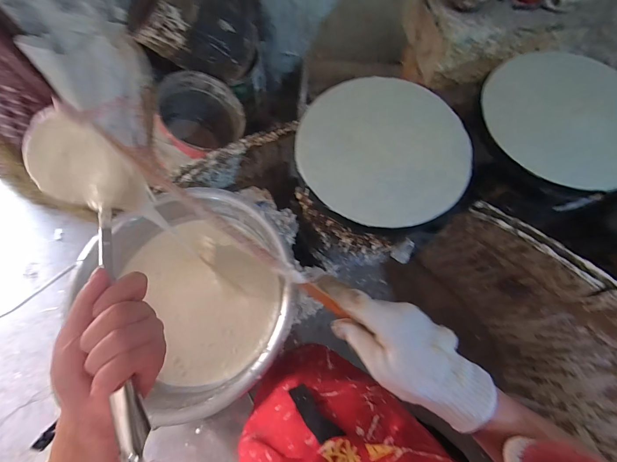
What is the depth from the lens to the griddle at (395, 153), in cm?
66.9
